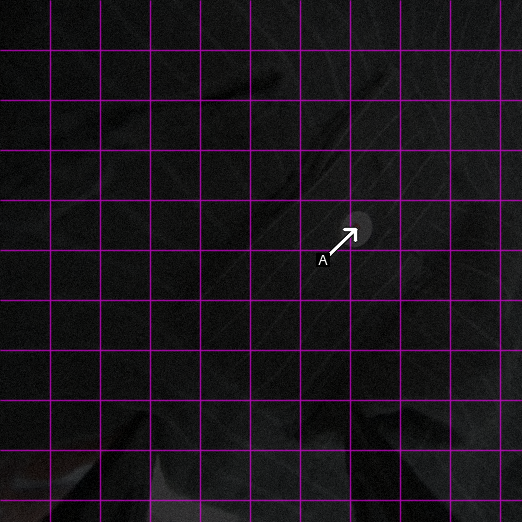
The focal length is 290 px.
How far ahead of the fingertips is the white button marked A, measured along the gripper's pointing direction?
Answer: Approximately 3.8 centimetres.
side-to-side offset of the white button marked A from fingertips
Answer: 3.9 centimetres to the right.
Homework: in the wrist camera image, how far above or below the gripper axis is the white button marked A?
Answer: 4.9 centimetres up.
